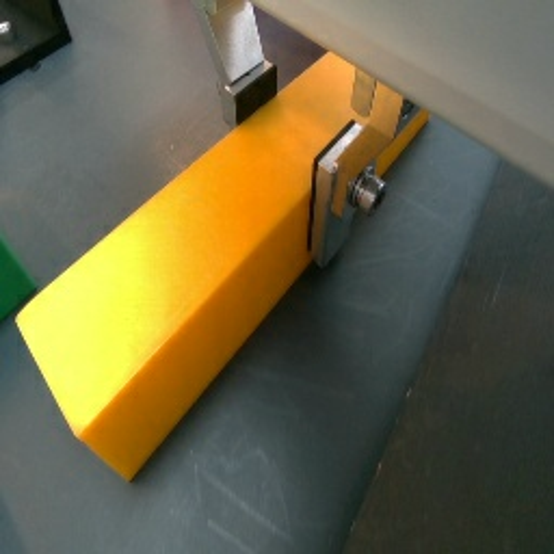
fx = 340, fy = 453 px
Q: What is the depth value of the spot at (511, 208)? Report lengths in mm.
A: That's 134 millimetres.
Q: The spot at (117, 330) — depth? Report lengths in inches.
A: Maybe 3.6 inches.
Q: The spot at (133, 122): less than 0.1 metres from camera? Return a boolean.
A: false
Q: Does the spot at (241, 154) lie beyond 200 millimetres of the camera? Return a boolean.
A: false
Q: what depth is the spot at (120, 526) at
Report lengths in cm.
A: Estimated at 10.3 centimetres.
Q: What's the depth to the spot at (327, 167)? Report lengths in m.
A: Estimated at 0.104 metres.
